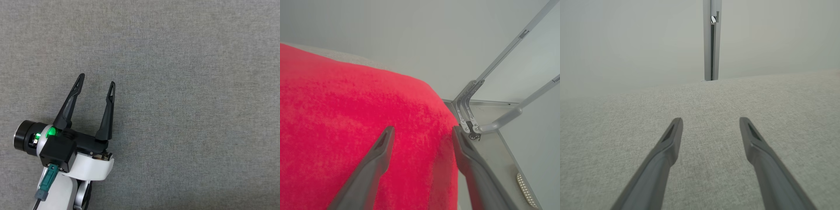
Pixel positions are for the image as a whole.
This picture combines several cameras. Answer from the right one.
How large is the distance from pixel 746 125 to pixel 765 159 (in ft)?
0.09

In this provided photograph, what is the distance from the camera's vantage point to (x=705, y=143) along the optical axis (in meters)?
0.15

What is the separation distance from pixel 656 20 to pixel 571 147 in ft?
1.60

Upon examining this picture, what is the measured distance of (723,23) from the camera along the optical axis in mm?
543

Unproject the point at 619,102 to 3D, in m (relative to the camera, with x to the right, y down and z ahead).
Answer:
(-0.133, -0.003, 0.248)

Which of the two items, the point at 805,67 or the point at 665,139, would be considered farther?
the point at 805,67

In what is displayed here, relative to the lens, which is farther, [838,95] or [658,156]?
[838,95]

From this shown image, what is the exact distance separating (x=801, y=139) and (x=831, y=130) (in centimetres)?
4.7

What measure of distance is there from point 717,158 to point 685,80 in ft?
1.75

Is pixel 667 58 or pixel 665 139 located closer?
pixel 665 139

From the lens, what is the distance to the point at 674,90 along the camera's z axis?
0.29 meters

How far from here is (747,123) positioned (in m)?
0.09

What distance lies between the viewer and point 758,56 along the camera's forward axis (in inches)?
24.55

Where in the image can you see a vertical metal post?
(711, 41)

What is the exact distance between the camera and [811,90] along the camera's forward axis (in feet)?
0.81

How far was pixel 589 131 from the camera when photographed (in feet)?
0.59

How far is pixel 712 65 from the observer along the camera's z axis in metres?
0.63

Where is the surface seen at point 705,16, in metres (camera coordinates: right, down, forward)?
(0.019, -0.324, 0.529)
